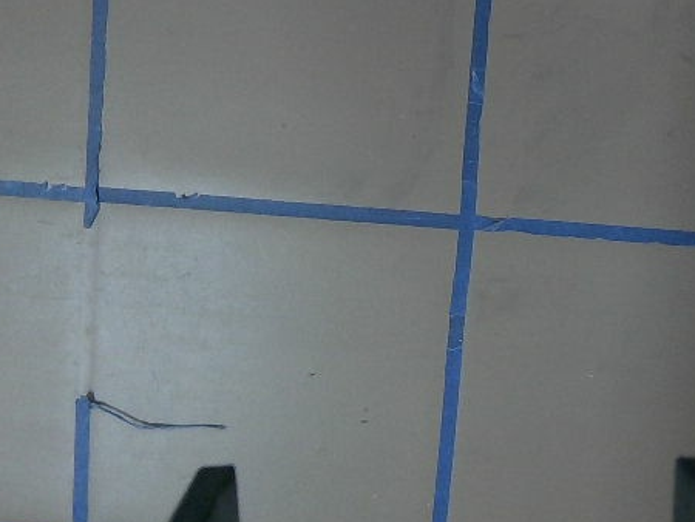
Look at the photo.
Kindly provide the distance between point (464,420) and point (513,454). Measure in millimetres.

Roughly 41 millimetres.

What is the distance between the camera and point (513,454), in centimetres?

It's roughly 48.5 centimetres from the lens.

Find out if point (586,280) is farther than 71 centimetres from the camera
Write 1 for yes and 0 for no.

0

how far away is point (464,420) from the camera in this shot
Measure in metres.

0.485 metres, roughly.

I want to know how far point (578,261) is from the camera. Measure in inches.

18.2 inches from the camera.

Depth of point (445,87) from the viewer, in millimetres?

452 millimetres from the camera.

